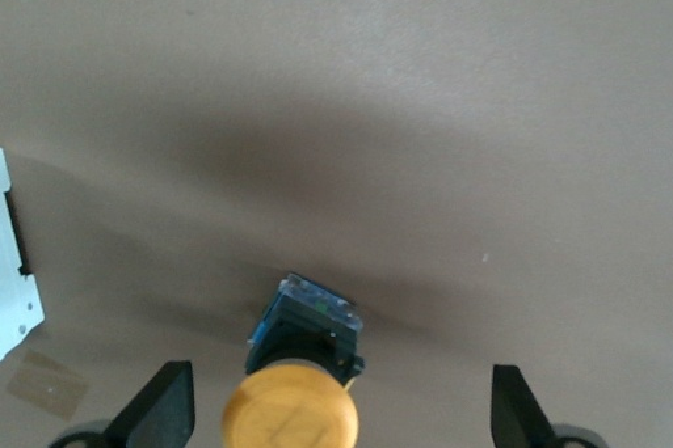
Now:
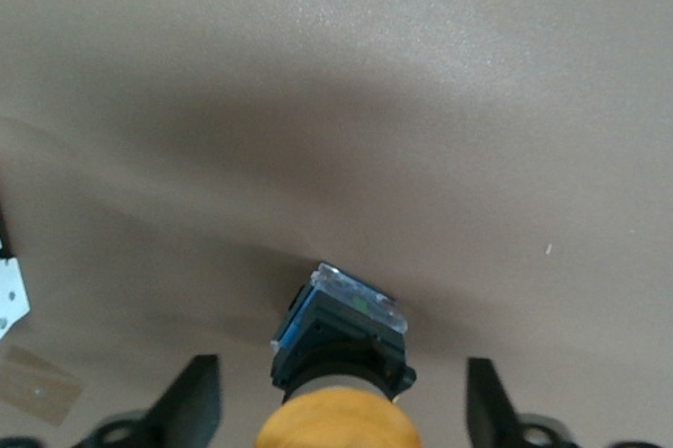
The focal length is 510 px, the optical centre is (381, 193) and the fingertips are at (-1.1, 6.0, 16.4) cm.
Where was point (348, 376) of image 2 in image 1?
[301, 359]
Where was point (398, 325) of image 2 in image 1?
[354, 324]
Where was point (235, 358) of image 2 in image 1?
[218, 355]
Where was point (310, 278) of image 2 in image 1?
[278, 285]
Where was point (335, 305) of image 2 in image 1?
[297, 307]
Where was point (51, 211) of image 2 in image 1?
[64, 234]
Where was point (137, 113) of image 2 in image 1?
[138, 149]
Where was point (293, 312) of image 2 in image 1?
[265, 314]
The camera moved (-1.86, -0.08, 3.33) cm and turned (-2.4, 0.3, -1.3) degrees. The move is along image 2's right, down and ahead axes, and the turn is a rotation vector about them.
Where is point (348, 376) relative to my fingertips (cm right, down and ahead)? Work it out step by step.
Match in image 1: (301, 359)
Lens distortion: small
Corrected for the turn = (301, 359) rotated by (2.4, -0.3, 1.3) degrees = (296, 334)
Shift in x = 296 - 348 = -52 px
Pixels from centre = 296 - 381 = -85 px
Depth = (focal length * move right - pixels from centre * move ahead) / shift = (510 * (-1.86) - (-85) * 3.33) / (-52) = (-948.6 - (-283.05)) / (-52) = -665.55 / (-52) = 12.8 cm
Right of the camera = (x - centre x) * depth / focal length = (348 - 381) * 12.8 / 510 = -0.8 cm
Down from the camera = (y - centre y) * depth / focal length = (376 - 193) * 12.8 / 510 = 4.6 cm
From the fingertips = (right, down, depth) - fingertips = (-0.8, 4.6, 12.8) - (-1.1, 6.0, 16.4) = (0.3, -1.4, -3.6) cm
Between the fingers? maybe
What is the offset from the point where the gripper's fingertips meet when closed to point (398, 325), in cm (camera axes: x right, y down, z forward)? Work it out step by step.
Match in image 1: (354, 324)
Lens distortion: small
Corrected for the turn = (354, 324) rotated by (2.4, -0.3, 1.3) degrees = (349, 301)
Shift in x = 349 - 398 = -49 px
Pixels from centre = 349 - 381 = -32 px
Depth = (focal length * move right - pixels from centre * move ahead) / shift = (510 * (-1.86) - (-32) * 3.33) / (-49) = (-948.6 - (-106.56)) / (-49) = -842.04 / (-49) = 17.2 cm
Right of the camera = (x - centre x) * depth / focal length = (398 - 381) * 17.2 / 510 = 0.6 cm
Down from the camera = (y - centre y) * depth / focal length = (325 - 193) * 17.2 / 510 = 4.5 cm
From the fingertips = (right, down, depth) - fingertips = (0.6, 4.5, 17.2) - (-1.1, 6.0, 16.4) = (1.7, -1.5, 0.8) cm
Between the fingers? maybe
